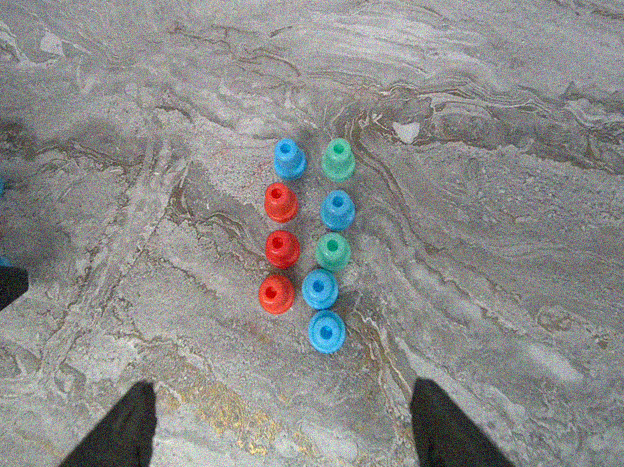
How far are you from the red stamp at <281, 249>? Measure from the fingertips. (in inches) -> 6.1 inches
